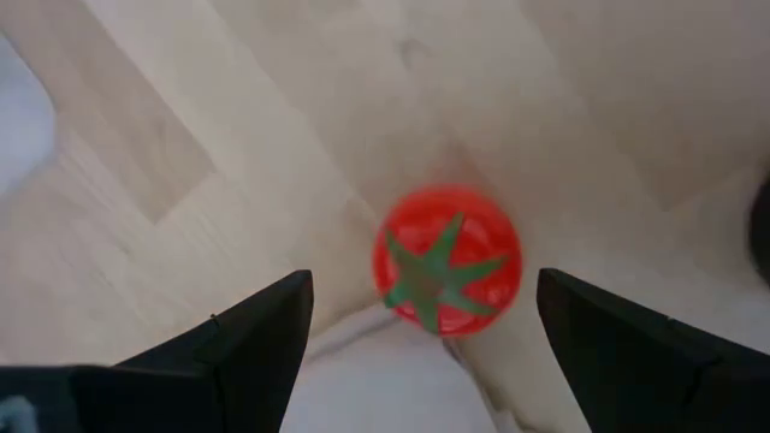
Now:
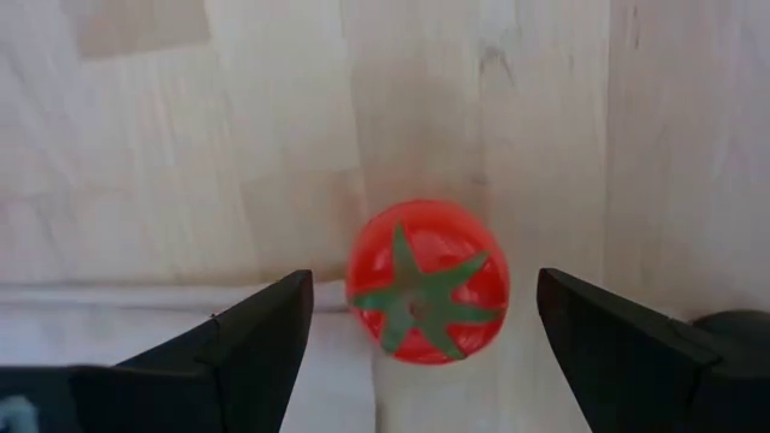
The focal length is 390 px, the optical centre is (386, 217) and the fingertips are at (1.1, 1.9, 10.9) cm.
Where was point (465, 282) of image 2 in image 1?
[465, 250]
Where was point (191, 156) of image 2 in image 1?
[244, 253]
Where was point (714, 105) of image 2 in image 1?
out of view
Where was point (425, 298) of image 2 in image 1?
[435, 277]
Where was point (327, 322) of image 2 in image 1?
[392, 333]
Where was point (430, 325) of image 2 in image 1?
[453, 298]
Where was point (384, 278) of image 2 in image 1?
[396, 275]
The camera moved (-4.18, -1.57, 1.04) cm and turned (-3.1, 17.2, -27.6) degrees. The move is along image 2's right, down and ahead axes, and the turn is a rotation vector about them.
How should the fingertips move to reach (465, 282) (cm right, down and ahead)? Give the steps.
Match in image 1: (465, 250)
Lens distortion: small
Without the rotation = (465, 250) rotated by (3.1, -17.2, 27.6) degrees = (332, 234)
Parallax in x = 332 - 465 = -133 px
Pixels from centre = 332 - 386 = -54 px
Depth = (focal length · move right - pixels from centre · move ahead) / parallax = (390 · (-4.18) - (-54) · 1.04) / (-133) = (-1630.2 - (-56.16)) / (-133) = -1574.04 / (-133) = 11.8 cm
Right of the camera = (x - centre x) · depth / focal length = (465 - 386) · 11.8 / 390 = 2.4 cm
Down from the camera = (y - centre y) · depth / focal length = (282 - 217) · 11.8 / 390 = 2.0 cm
Offset = (right, down, depth) - fingertips = (2.4, 2.0, 11.8) - (1.1, 1.9, 10.9) = (1.3, 0.1, 0.9) cm
Between the fingers? maybe
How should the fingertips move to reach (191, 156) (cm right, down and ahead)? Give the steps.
Match in image 1: (244, 253)
Lens distortion: small
Without the rotation = (244, 253) rotated by (3.1, -17.2, 27.6) degrees = (99, 123)
Parallax in x = 99 - 191 = -92 px
Pixels from centre = 99 - 386 = -287 px
Depth = (focal length · move right - pixels from centre · move ahead) / parallax = (390 · (-4.18) - (-287) · 1.04) / (-92) = (-1630.2 - (-298.48)) / (-92) = -1331.72 / (-92) = 14.5 cm
Right of the camera = (x - centre x) · depth / focal length = (191 - 386) · 14.5 / 390 = -7.2 cm
Down from the camera = (y - centre y) · depth / focal length = (156 - 217) · 14.5 / 390 = -2.3 cm
Offset = (right, down, depth) - fingertips = (-7.2, -2.3, 14.5) - (1.1, 1.9, 10.9) = (-8.3, -4.2, 3.6) cm
Between the fingers? no
